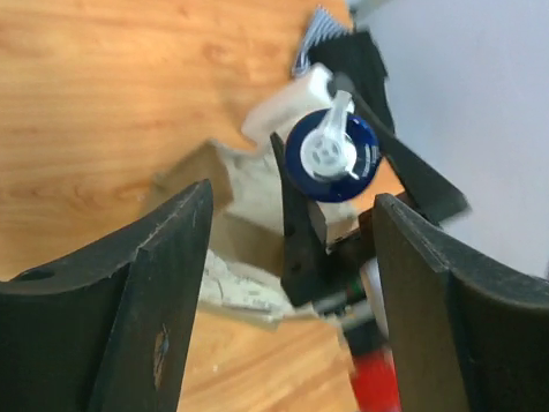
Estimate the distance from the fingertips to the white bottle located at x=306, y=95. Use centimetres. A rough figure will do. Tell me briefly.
Looks like 42 cm.

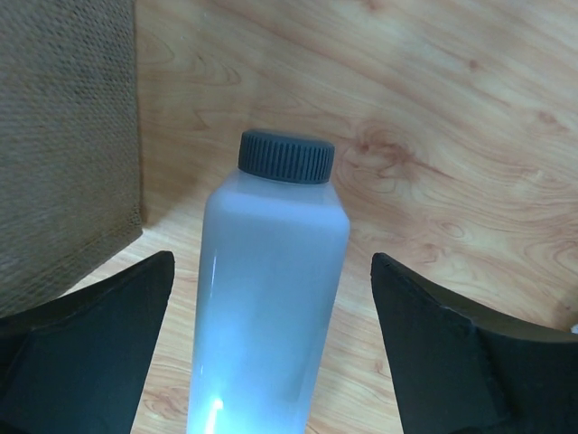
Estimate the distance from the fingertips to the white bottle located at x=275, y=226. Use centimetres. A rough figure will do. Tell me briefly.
Looks like 5 cm.

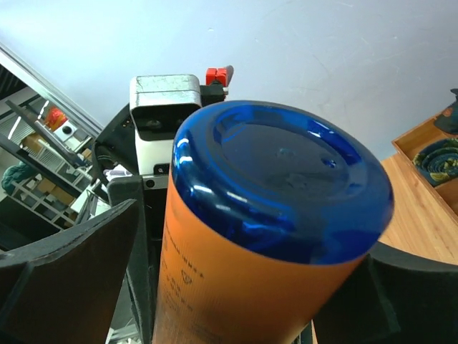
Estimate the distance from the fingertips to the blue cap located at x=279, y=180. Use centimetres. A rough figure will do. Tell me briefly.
Looks like 9 cm.

